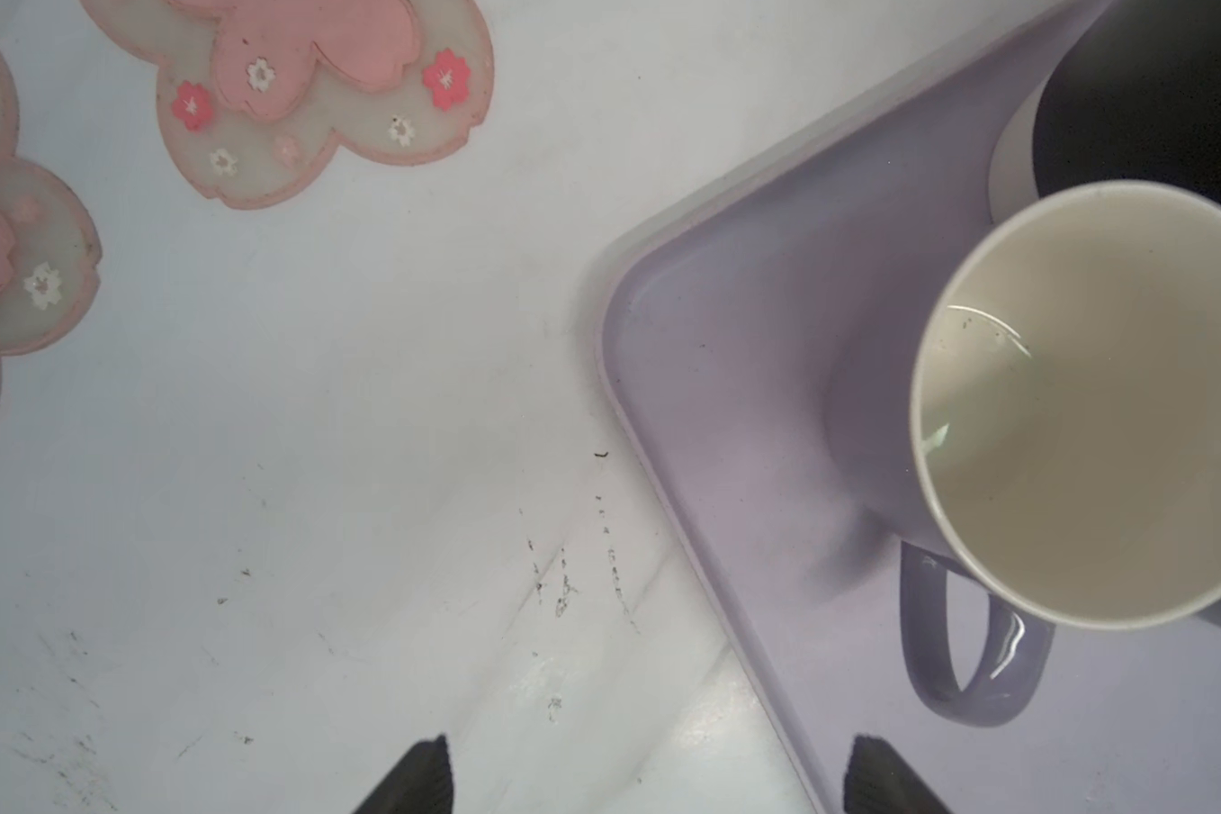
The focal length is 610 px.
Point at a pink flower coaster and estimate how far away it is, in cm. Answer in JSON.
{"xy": [302, 17], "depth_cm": 21.3}
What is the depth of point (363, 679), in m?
0.221
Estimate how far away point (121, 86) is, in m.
0.216
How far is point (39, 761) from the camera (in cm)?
22.5
